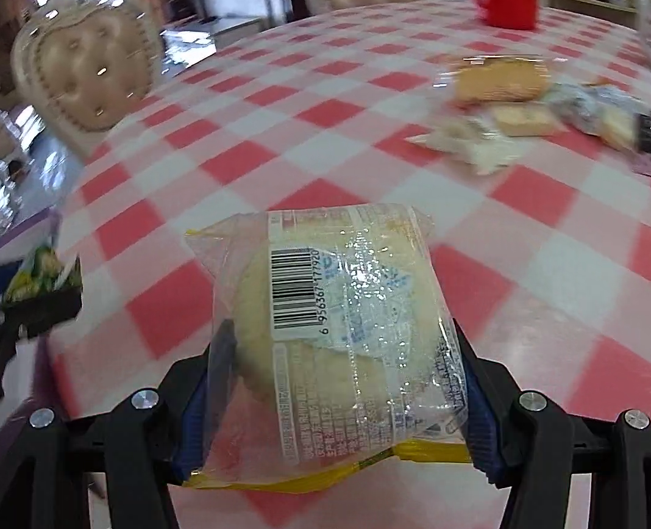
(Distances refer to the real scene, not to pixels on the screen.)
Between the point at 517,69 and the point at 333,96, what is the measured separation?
207mm

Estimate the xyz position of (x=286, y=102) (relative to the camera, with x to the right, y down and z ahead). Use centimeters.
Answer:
(-4.6, -18.5, 40.4)

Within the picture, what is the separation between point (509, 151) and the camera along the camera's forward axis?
277 millimetres

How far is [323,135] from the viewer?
333mm

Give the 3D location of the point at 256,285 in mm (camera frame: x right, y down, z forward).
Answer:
(-18, 6, 100)

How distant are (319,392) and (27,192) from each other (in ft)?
10.735

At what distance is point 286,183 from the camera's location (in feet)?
0.945

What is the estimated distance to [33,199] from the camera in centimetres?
214.4

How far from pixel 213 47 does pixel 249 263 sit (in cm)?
326.2

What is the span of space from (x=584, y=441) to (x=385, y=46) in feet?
2.037

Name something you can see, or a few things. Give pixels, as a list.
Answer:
- clear-wrapped pale cake [338, 315]

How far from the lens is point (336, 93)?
40.6 centimetres

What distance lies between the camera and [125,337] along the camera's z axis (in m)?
0.204

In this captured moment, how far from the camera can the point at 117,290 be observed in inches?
9.16

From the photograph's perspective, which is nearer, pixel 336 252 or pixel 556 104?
pixel 336 252

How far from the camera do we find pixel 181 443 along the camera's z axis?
7.1 centimetres

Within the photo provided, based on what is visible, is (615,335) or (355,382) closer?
(355,382)

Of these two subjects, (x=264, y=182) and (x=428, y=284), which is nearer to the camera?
(x=428, y=284)
